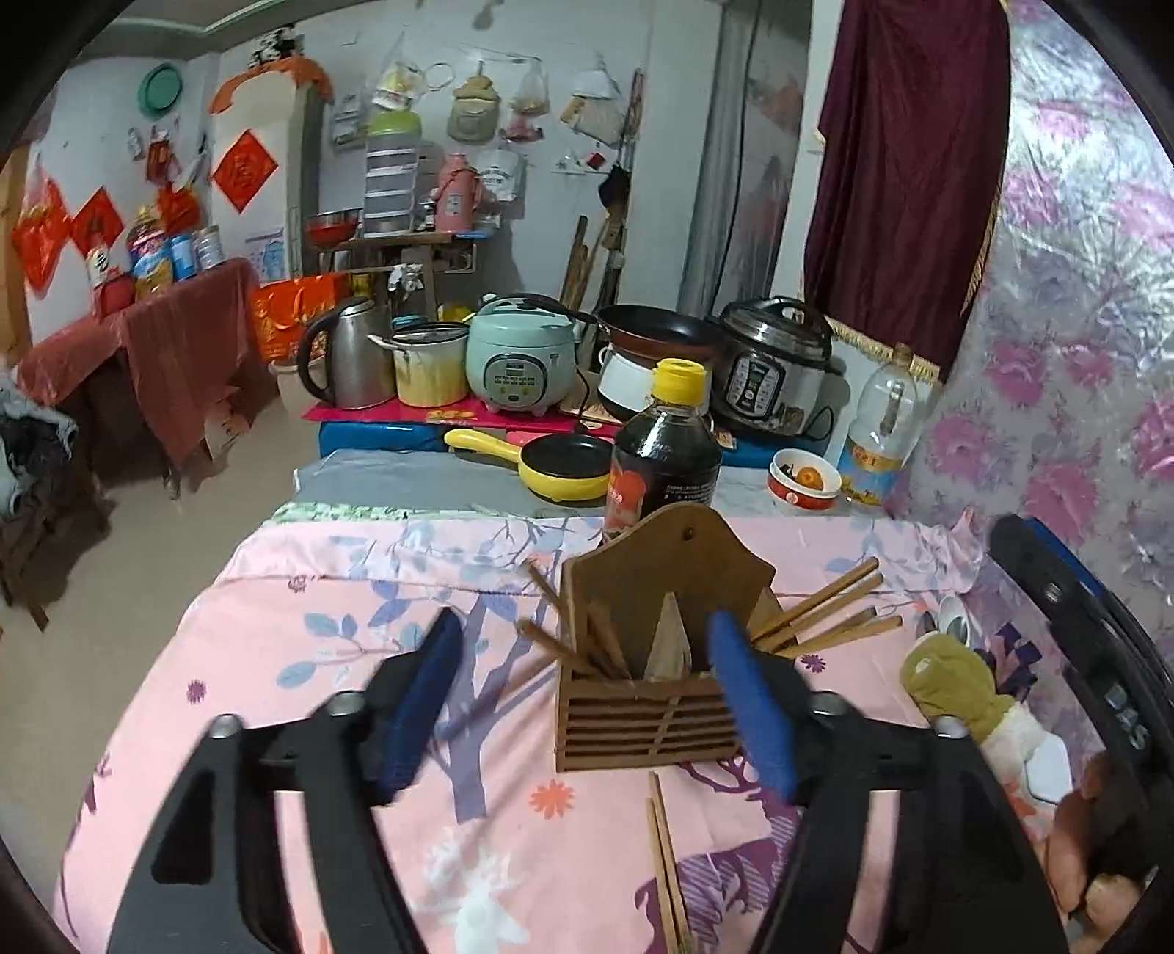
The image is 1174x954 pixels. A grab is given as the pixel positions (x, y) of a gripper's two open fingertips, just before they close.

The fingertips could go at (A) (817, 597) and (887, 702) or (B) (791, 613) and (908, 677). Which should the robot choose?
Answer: B

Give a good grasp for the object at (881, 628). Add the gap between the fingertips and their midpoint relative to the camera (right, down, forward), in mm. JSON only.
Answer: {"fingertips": [[801, 620], [898, 667]], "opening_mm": 65, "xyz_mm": [139, 77, 203]}

